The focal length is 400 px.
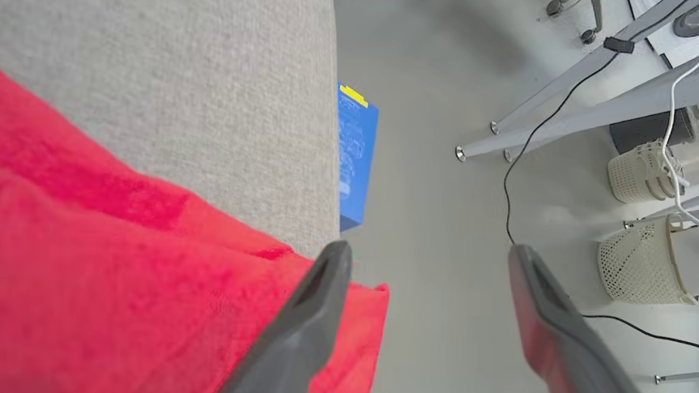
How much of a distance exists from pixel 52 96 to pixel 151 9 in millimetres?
66

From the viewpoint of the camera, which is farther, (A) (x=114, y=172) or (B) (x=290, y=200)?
(B) (x=290, y=200)

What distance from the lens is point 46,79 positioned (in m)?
0.17

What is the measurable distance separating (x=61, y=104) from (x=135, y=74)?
1.31 inches

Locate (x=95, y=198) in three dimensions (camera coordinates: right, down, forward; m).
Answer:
(-0.088, 0.001, 0.153)

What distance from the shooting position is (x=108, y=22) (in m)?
0.19

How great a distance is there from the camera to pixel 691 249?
3.457ft

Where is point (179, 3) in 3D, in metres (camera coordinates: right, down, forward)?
(-0.084, -0.096, 0.215)

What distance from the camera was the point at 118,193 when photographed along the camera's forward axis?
15.7cm

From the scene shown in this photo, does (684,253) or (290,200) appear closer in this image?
(290,200)

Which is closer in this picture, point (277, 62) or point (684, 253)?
point (277, 62)

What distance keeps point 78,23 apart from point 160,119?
47mm

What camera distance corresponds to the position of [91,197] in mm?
151

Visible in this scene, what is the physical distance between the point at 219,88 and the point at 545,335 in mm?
200

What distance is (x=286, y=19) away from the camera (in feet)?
0.89

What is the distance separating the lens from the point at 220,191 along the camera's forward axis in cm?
20.4

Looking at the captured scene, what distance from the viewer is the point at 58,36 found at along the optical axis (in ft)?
0.56

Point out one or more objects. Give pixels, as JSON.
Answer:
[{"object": "garment", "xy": [57, 292]}, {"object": "blue box", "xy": [357, 162]}, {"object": "smooth grey floor", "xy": [414, 88]}]
